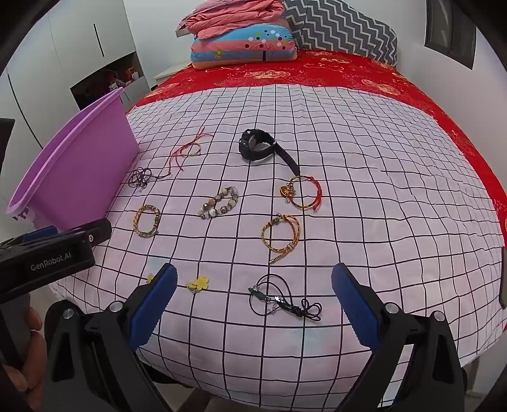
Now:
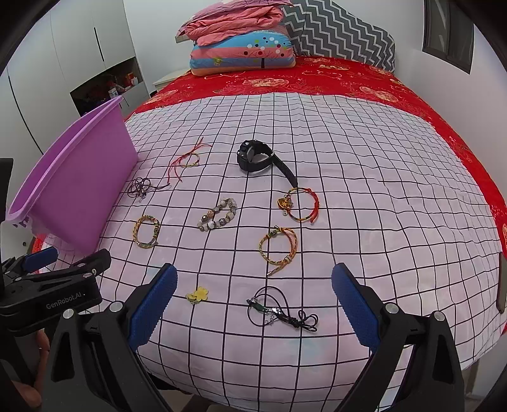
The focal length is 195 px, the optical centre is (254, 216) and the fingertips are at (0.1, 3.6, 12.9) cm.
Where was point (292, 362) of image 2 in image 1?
[295, 353]
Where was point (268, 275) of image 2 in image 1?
[271, 263]
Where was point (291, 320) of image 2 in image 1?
[294, 309]
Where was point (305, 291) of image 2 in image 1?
[309, 279]
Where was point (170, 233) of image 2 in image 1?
[170, 222]
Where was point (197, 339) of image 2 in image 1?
[197, 329]
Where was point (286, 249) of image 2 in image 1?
[289, 236]
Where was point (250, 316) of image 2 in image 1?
[252, 305]
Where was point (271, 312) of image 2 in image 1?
[274, 300]
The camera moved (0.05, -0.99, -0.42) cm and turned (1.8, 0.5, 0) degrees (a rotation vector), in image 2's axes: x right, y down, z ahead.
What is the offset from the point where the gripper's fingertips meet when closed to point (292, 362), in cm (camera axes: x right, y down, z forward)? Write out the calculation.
Match in image 1: (295, 353)
Lens distortion: too large to triangulate
Depth by eye ≈ 18.3 cm
Right of the camera ≈ 4.5 cm
Down from the camera ≈ 17.6 cm
Offset = (right, down, depth) − fingertips = (4.5, 17.6, 18.3) − (0.1, 3.6, 12.9) = (4.4, 14.0, 5.4) cm
Between the fingers? no
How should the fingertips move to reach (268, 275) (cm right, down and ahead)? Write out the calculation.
Match in image 1: (271, 263)
Lens distortion: small
With the camera's turn undone = (271, 263) rotated by (-1.8, -0.5, 0) degrees = (269, 269)
Parallax in y = 269 − 275 = -6 px, too small to triangulate
Depth by eye ≈ 25.0 cm
Right of the camera ≈ 1.8 cm
Down from the camera ≈ 7.9 cm
Offset = (right, down, depth) − fingertips = (1.8, 7.9, 25.0) − (0.1, 3.6, 12.9) = (1.7, 4.3, 12.1) cm
Between the fingers? no
